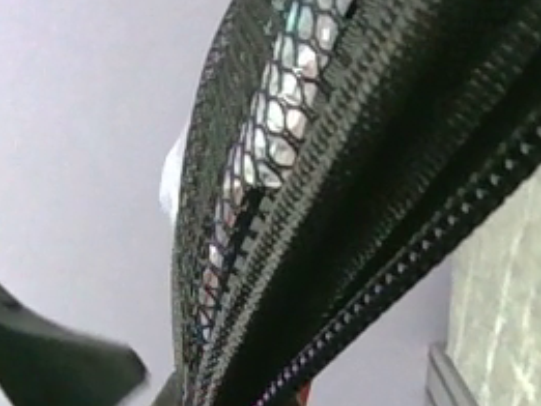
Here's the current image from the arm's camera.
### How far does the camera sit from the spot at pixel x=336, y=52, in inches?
3.7

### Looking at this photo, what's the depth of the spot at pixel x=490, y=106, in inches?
3.2

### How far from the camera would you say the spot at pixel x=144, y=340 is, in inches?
28.3

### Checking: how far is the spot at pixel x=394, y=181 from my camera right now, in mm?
89

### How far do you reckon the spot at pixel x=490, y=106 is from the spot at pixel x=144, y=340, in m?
0.661

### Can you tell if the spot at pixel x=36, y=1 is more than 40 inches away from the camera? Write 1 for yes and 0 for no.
0

